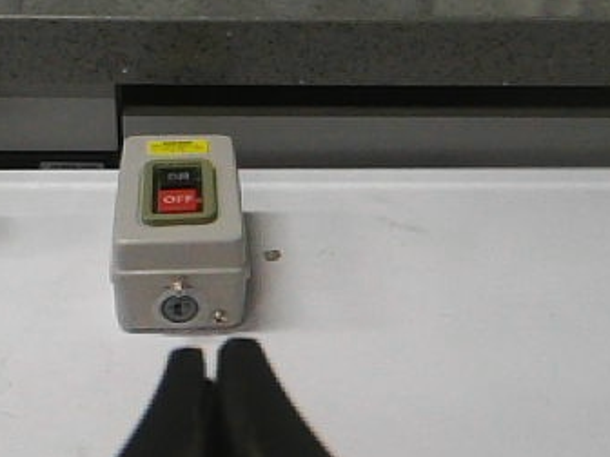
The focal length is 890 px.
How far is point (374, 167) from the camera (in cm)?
53.6
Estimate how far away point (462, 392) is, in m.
0.365
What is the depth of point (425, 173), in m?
0.531
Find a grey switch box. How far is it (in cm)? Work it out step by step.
Pixel: (178, 234)
Edge pixels: (114, 234), (246, 231)
Size in pixels = √((246 − 114)² + (234 − 231)²) = 132 px
True size ≈ 5.6 cm
Distance from the camera = focal length × true size / size in pixels = 890 × 5.6 / 132 = 37.8 cm
